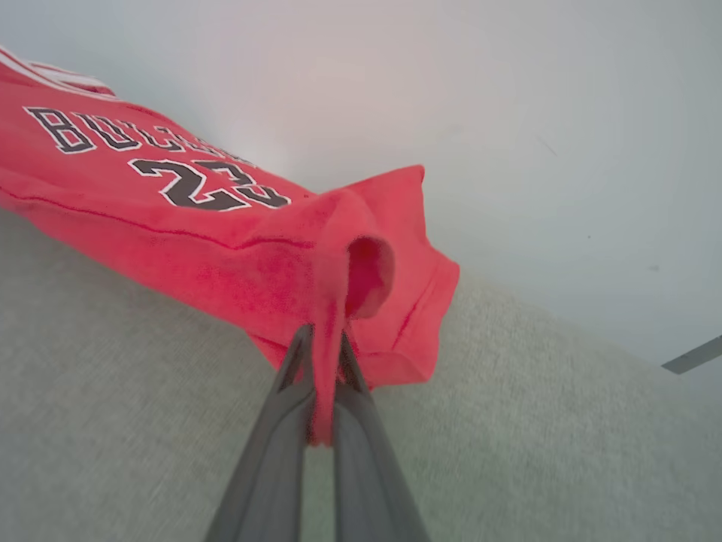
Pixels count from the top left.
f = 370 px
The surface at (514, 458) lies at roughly 7.7 inches from the camera.
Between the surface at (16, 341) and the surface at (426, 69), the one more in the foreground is the surface at (16, 341).
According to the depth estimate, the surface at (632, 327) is 18.6 inches from the camera.
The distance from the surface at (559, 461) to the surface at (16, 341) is 11.0 inches.
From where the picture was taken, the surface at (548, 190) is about 15.3 inches away.
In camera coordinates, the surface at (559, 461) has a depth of 8.0 inches.
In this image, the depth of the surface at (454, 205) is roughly 17.2 inches.
